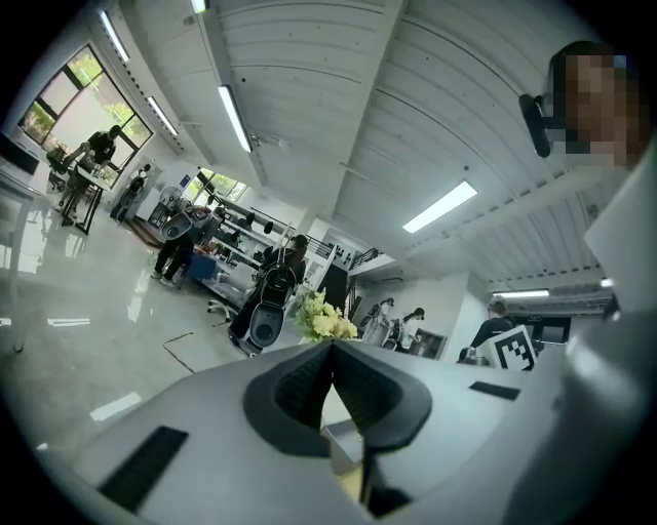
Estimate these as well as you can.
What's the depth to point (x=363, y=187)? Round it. 93 inches
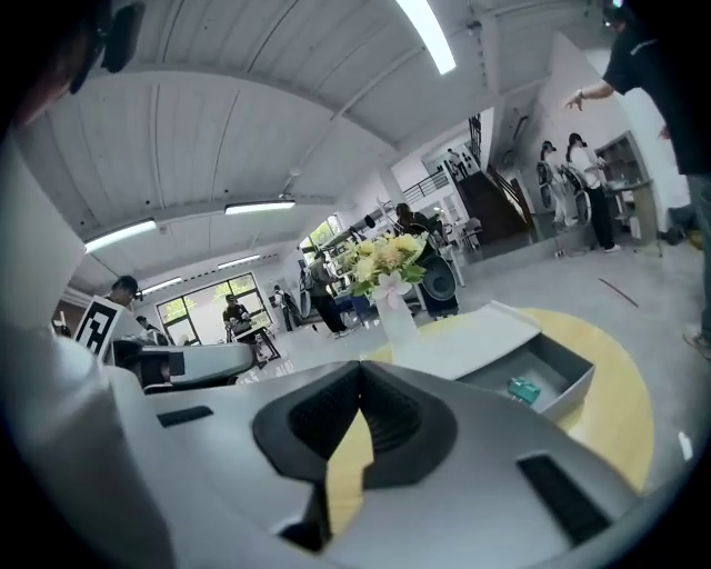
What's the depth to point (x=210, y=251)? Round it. 126 inches
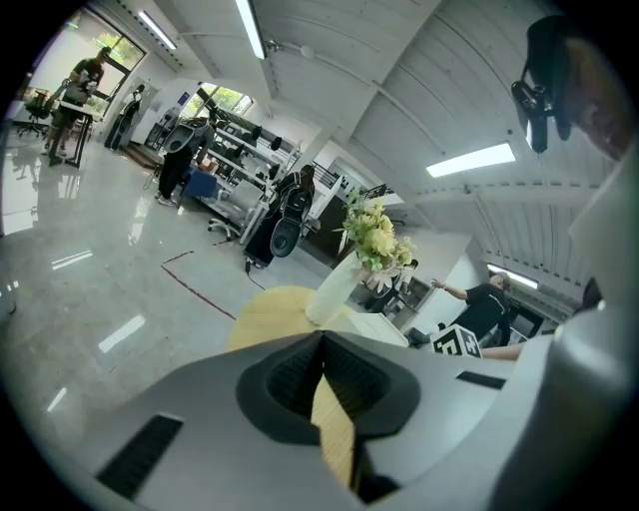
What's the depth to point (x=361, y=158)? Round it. 107 inches
